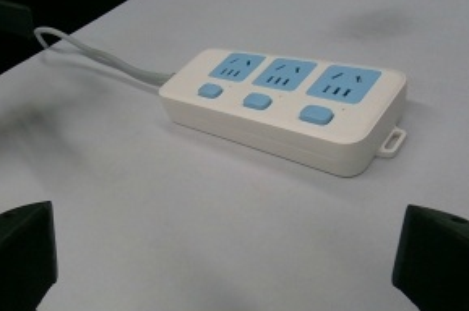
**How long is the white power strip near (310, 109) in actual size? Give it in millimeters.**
Roughly 161 millimeters

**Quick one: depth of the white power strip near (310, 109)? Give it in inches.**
Roughly 8.2 inches

